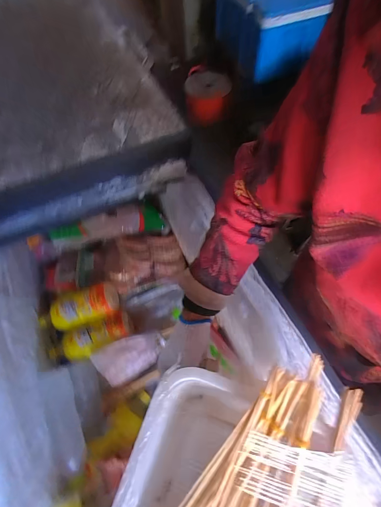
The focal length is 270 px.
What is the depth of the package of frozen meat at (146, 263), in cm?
85.0
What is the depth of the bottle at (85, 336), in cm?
73.5
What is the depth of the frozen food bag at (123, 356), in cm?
69.4
